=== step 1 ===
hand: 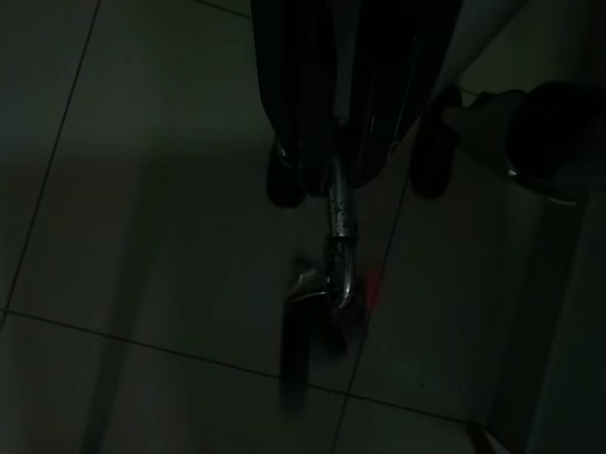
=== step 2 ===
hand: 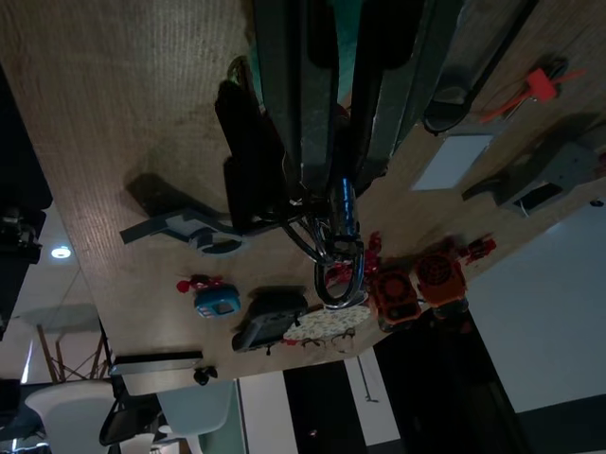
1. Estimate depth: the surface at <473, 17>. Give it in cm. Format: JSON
{"value_cm": 23.2}
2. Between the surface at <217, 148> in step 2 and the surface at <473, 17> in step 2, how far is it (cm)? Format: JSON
{"value_cm": 19.1}
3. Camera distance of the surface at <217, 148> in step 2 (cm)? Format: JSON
{"value_cm": 28.3}
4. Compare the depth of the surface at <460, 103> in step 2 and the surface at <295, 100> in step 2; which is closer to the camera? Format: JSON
{"value": "surface at <295, 100> in step 2"}
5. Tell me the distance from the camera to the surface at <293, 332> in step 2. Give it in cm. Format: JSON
{"value_cm": 74.6}
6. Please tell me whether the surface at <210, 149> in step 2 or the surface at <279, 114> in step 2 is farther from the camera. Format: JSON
{"value": "surface at <210, 149> in step 2"}
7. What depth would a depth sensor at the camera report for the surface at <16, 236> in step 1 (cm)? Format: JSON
{"value_cm": 62.5}
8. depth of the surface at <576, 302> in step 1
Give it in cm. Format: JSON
{"value_cm": 58.4}
